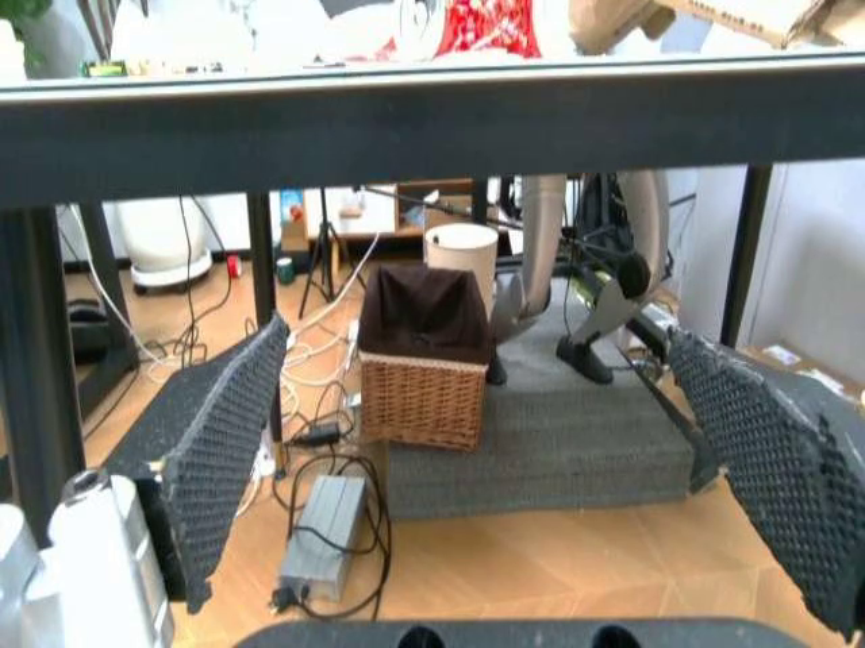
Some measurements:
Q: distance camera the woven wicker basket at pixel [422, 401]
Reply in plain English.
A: The depth of the woven wicker basket at pixel [422, 401] is 41.6 inches.
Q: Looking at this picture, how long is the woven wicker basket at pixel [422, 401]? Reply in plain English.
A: The estimate for the length of the woven wicker basket at pixel [422, 401] is 11.5 inches.
